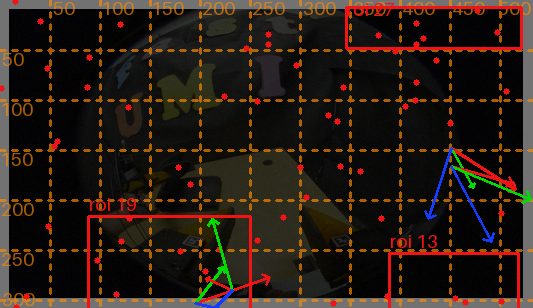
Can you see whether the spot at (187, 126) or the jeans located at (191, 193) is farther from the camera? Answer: Comparing the spot at (187, 126) with the jeans located at (191, 193), the object at greater depth is the spot at (187, 126).
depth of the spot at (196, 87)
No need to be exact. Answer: The z-distance from the camera to the spot at (196, 87) is 51 cm.
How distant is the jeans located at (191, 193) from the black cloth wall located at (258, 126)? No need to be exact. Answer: As the crow flies, the black cloth wall located at (258, 126) to the jeans located at (191, 193) is 55 cm.
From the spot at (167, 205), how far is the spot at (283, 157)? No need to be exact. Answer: The distance from the spot at (167, 205) to the spot at (283, 157) is 69 cm.
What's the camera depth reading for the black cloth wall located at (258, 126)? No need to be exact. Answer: The distance from the camera to the black cloth wall located at (258, 126) is 74 cm.
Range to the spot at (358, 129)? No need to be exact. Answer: The depth at the spot at (358, 129) is 68 cm.
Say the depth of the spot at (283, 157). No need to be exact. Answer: The camera is separated from the spot at (283, 157) by 74 cm.
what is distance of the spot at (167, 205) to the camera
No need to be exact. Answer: In this image, the depth of the spot at (167, 205) is roughly 41 cm.
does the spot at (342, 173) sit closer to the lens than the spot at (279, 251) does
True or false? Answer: False
